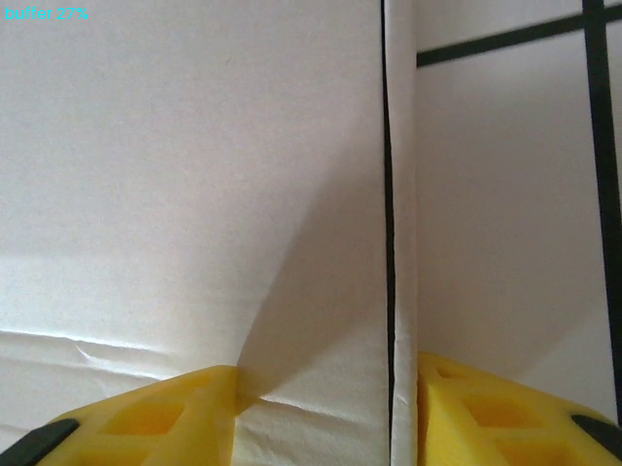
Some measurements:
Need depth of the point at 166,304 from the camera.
Somewhere near 0.108 metres.
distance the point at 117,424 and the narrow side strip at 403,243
Somewhere around 0.068 metres.
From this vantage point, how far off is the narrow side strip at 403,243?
I'd estimate 0.090 metres.
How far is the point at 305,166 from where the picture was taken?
Somewhere near 0.094 metres.
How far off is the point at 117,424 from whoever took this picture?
The camera is 0.067 metres from the point at 117,424.
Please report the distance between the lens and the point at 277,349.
Around 0.098 metres.
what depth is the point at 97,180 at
Looks like 0.116 metres.
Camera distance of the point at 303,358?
The depth is 0.096 metres.
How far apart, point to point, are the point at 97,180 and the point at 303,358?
approx 0.081 metres
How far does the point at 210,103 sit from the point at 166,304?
Roughly 0.057 metres.
